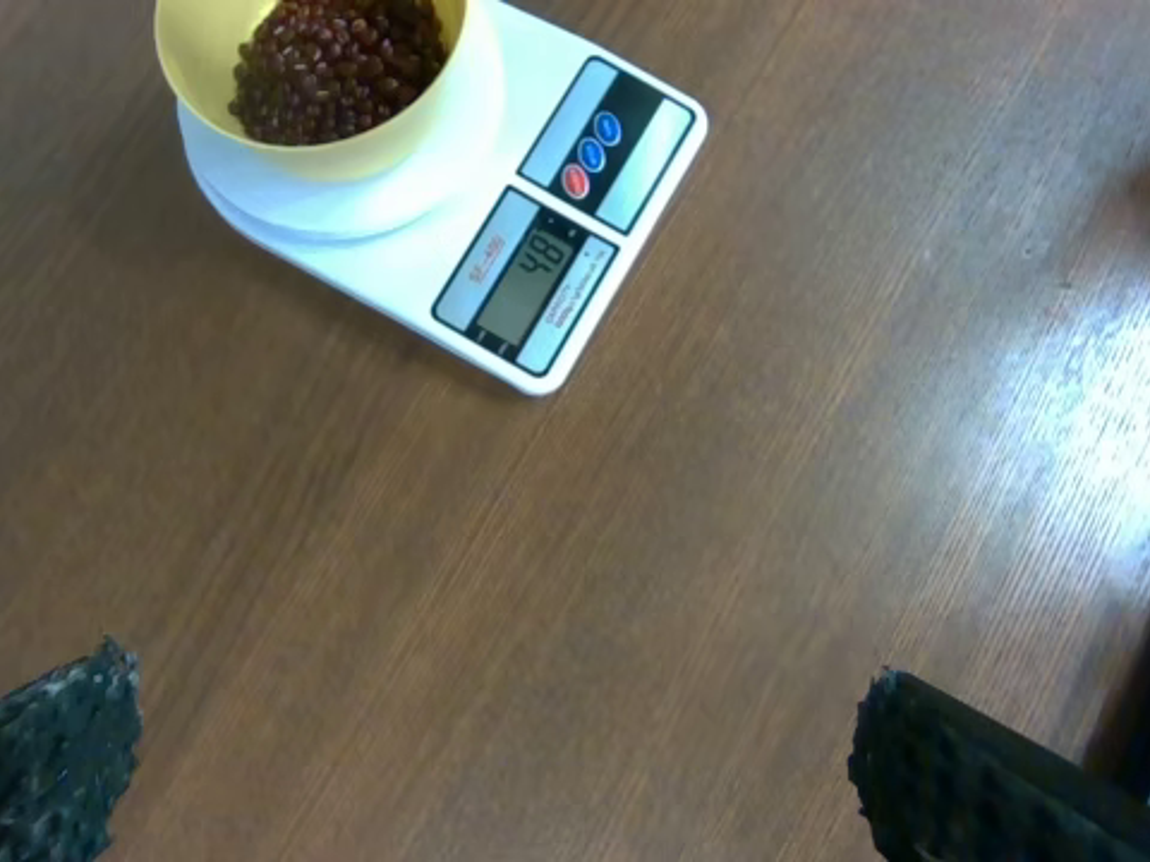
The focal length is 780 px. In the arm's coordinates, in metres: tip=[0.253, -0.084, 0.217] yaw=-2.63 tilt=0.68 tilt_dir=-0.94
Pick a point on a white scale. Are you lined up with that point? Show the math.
White scale: pixel (485, 240)
Going straight down, the gripper lands at: (557, 636)
Offset right in the image ~ -0.030 m
Offset up in the image ~ 0.164 m
Image right, in the arm's axes = (cos(yaw), sin(yaw)) = (cos(-2.63), sin(-2.63)) = (-0.872, -0.490)
Image up, in the arm's axes = (-sin(yaw), cos(yaw)) = (0.490, -0.872)
Move = offset right * image right + offset up * image up = -0.030 * (-0.872, -0.490) + 0.164 * (0.490, -0.872) = (0.107, -0.128) m
Target = tip + move = (0.253, -0.084) + (0.107, -0.128) = (0.360, -0.212) m
Length of the move = sqrt(0.107**2 + (-0.128)**2) = 0.167 m
Lined up (within 0.02 m)? 0.167 >= 0.02, so no
